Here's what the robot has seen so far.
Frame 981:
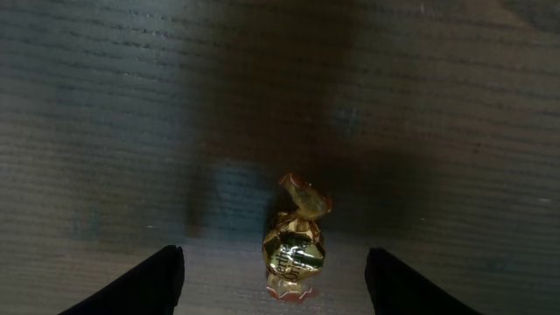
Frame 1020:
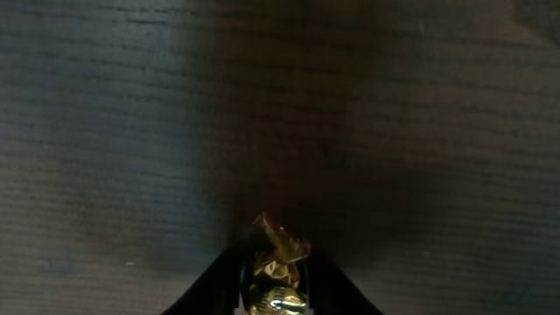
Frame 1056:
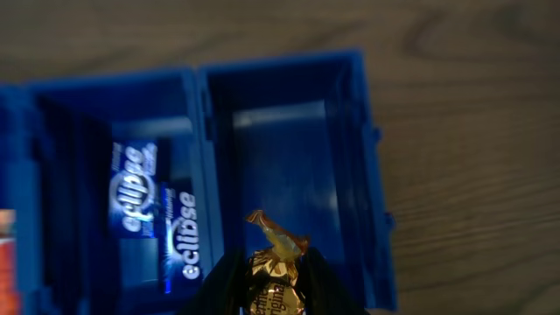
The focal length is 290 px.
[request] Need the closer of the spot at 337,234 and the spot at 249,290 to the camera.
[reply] spot at 249,290
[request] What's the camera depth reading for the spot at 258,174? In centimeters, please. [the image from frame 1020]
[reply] 8.5
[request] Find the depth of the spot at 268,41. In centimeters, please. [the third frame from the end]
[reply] 8.1
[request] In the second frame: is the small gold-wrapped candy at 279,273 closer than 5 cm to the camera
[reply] no
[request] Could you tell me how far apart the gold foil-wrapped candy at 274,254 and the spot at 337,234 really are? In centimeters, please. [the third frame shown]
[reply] 16.2
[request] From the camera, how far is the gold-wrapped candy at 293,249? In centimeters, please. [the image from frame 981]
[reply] 9.3
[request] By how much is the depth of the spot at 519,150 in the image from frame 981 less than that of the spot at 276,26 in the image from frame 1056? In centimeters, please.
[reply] 16.1
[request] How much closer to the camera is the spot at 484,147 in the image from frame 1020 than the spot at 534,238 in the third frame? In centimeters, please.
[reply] 16.7
